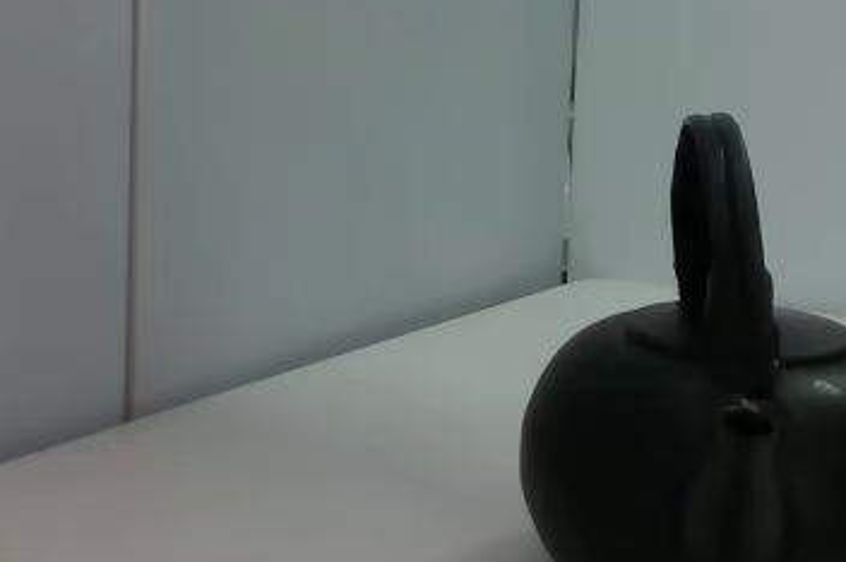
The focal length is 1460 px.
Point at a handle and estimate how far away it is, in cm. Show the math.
Location: (717, 231)
Endpoints: (701, 117), (738, 379)
Apparent size = √((738 - 701)² + (379 - 117)²) = 265 px
Actual size ≈ 7.9 cm
Distance from the camera = focal length × actual size / apparent size = 1460 × 7.9 / 265 = 43.5 cm
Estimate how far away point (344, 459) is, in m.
0.599
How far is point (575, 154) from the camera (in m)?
0.953
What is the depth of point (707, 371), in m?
0.431
